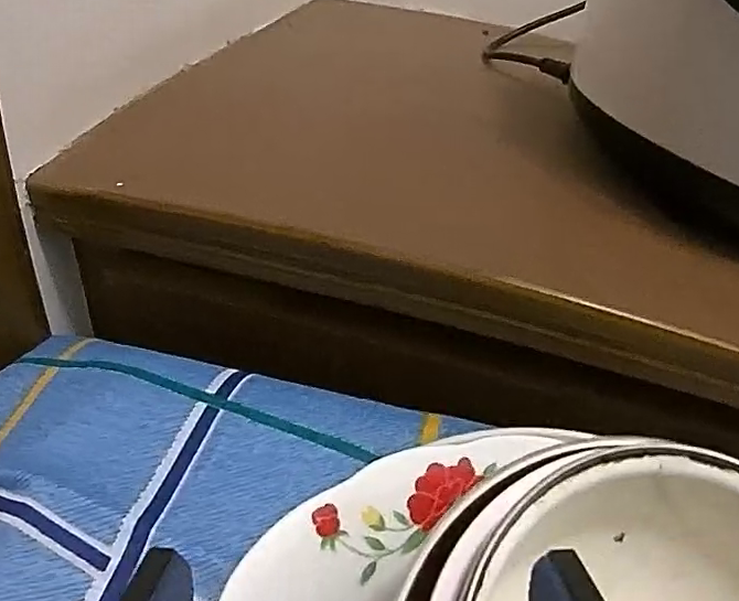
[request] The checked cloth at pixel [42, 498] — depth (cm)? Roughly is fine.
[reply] The camera is 20cm from the checked cloth at pixel [42, 498].
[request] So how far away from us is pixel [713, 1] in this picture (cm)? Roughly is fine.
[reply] Maybe 24cm.
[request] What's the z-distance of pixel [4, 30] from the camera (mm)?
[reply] About 241mm.
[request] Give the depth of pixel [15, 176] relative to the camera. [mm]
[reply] Looks like 281mm.
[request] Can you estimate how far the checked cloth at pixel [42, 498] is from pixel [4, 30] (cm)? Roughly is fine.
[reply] My estimate is 19cm.
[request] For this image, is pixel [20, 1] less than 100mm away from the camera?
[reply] No
